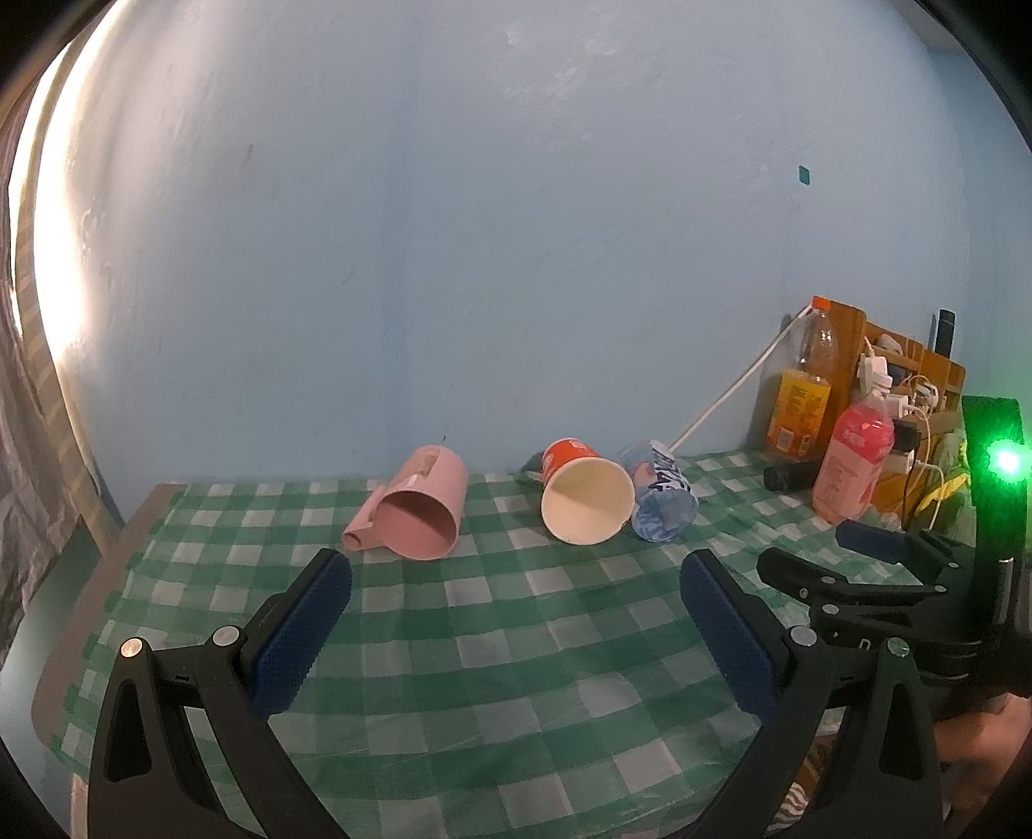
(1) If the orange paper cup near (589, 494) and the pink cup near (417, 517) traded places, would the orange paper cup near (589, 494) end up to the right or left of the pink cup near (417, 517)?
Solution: Left
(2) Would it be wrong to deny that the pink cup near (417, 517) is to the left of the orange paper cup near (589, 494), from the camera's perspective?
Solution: Yes
